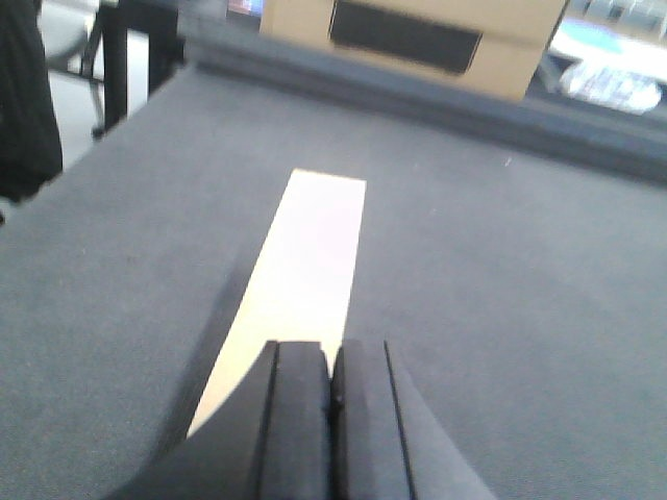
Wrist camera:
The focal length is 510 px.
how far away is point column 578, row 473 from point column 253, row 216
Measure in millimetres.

385

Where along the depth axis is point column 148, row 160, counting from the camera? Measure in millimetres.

628

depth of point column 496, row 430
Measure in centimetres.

41.4

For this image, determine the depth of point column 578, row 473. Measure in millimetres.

399

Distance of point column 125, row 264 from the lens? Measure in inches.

18.7

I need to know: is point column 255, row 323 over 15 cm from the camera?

Yes

